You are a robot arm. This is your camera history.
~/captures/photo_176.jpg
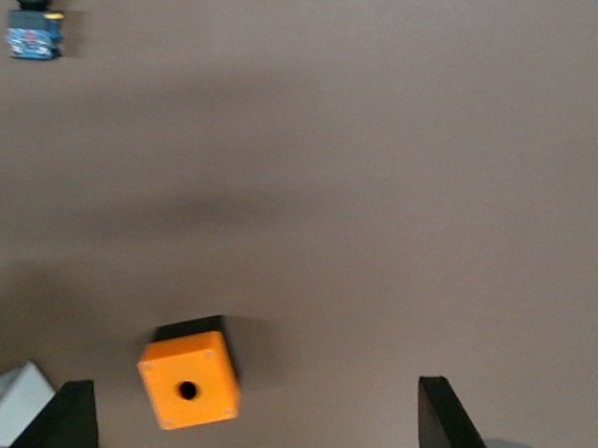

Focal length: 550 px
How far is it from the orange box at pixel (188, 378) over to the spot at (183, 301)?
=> ~8.0 cm
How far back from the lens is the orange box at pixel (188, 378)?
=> ~51.9 cm
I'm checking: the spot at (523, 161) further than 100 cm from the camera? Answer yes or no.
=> no
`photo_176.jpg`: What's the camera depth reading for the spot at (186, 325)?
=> ~56.6 cm
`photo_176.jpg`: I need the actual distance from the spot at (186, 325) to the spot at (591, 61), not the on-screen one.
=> ~45.7 cm
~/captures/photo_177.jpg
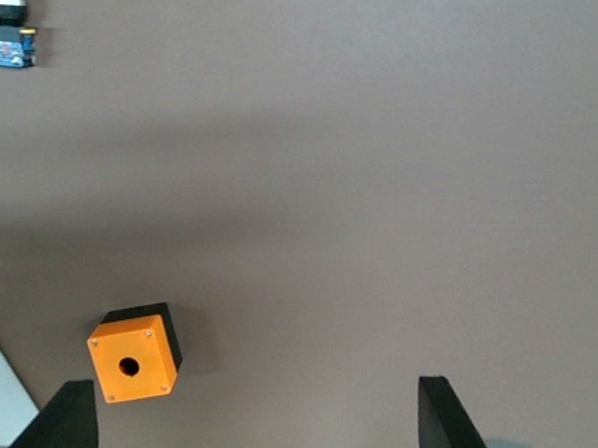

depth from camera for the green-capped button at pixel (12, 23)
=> ~51.7 cm
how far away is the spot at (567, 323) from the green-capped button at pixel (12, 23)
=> ~67.3 cm
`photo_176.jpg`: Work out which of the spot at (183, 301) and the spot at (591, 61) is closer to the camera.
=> the spot at (591, 61)
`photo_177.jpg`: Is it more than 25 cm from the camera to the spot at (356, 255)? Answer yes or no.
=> yes
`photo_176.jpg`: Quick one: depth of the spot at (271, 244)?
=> ~53.9 cm
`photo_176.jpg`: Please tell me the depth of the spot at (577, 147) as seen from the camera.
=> ~50.4 cm
